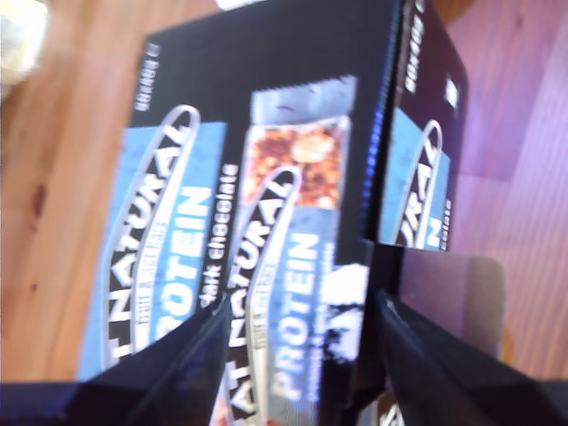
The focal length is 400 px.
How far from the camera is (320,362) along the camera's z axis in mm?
127

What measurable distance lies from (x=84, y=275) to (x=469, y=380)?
36.4 centimetres

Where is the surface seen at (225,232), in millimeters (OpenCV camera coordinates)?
(-25, 6, 156)

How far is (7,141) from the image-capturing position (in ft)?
1.643

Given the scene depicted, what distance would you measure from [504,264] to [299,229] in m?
0.106

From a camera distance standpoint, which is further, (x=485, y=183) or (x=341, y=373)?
(x=485, y=183)

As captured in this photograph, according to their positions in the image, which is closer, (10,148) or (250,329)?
(250,329)

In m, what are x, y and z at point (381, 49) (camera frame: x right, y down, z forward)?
(0.029, -0.054, 0.130)

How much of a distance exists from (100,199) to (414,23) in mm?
322

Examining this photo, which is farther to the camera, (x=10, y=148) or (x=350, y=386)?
(x=10, y=148)

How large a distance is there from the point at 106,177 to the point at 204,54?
233 mm

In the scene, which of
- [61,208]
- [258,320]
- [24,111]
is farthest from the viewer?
[24,111]

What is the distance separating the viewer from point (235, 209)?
6.09 inches

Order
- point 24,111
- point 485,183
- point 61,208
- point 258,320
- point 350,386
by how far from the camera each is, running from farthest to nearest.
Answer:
point 24,111 > point 61,208 > point 485,183 > point 258,320 > point 350,386

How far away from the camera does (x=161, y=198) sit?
0.181 meters

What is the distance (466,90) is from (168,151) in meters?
0.146

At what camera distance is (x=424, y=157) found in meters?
0.153

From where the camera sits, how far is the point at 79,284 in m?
0.371

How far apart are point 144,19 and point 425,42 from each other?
0.315 m

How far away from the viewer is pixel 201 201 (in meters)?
0.166

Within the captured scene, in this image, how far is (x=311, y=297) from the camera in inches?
5.17

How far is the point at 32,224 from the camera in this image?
0.436m

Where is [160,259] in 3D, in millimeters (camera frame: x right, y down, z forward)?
(-57, 18, 176)
